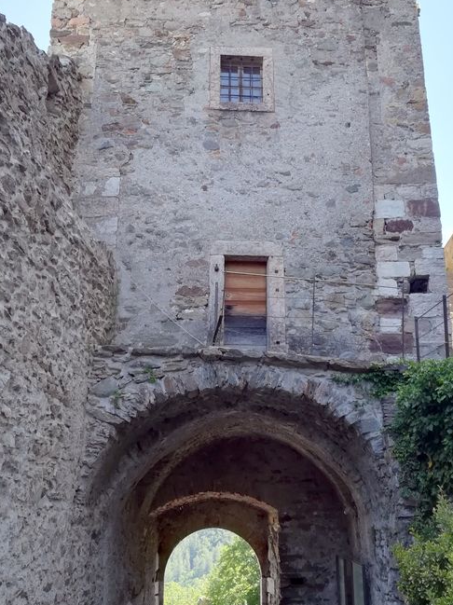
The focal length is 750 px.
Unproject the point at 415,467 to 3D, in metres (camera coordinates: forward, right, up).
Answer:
(6.74, 1.67, -1.45)

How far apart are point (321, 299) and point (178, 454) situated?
3.02 metres

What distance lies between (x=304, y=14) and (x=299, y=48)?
0.53 meters

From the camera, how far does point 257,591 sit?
21.1 metres

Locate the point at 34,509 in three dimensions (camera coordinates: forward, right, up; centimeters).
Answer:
(548, -135, -144)

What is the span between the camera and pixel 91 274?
278 inches

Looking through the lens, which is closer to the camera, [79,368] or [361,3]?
[79,368]

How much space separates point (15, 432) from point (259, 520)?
8.00 metres

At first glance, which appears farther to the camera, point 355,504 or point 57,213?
point 355,504

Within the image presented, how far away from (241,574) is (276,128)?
16.2 metres

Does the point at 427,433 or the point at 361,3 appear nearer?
the point at 427,433

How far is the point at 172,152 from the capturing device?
874 cm

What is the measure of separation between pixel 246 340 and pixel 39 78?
3.43 meters

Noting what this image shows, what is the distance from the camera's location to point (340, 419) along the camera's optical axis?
7227 millimetres

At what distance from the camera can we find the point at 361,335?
8.17 m

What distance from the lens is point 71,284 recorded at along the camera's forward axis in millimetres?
6385

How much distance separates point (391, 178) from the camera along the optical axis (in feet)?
28.4

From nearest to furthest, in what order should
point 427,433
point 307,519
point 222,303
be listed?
1. point 427,433
2. point 222,303
3. point 307,519

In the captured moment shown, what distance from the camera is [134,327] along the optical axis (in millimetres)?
8084

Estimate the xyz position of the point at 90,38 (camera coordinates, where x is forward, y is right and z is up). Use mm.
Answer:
(9109, -1671, 3244)

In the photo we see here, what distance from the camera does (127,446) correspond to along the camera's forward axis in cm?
747

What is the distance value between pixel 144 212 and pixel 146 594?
5.39m

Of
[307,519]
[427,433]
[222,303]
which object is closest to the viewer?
[427,433]
